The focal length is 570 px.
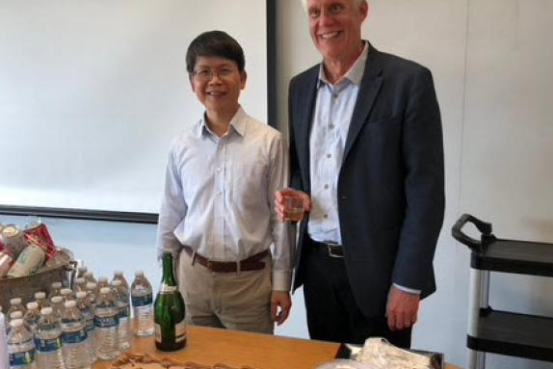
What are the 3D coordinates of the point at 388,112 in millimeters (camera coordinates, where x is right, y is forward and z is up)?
(331, 1696, 213)

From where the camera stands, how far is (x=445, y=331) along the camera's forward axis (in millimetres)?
2599

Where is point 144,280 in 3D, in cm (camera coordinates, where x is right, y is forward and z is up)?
(-36, 155, -26)

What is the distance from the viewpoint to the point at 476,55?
93.3 inches

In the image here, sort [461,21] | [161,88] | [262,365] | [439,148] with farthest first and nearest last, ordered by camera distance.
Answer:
[161,88]
[461,21]
[439,148]
[262,365]

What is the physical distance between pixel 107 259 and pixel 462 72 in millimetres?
2017

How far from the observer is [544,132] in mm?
2334

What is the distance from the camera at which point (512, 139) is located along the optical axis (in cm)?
238

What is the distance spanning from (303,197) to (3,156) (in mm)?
2099

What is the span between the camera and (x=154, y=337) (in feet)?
4.91

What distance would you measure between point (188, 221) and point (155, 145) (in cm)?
102

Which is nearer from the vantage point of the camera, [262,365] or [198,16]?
[262,365]

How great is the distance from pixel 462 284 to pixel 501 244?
0.36m

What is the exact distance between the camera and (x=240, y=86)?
189cm

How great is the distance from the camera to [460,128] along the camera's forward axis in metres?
2.43

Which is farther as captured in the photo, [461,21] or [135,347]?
[461,21]

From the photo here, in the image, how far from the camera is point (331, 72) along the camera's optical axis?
182 centimetres

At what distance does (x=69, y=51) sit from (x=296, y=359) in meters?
2.16

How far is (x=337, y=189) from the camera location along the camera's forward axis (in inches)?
68.8

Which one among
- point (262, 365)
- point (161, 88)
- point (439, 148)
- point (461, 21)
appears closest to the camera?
point (262, 365)

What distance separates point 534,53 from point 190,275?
5.26 feet

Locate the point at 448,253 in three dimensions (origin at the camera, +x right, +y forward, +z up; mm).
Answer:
(759, 2526, -307)

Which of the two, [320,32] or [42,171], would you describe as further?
[42,171]
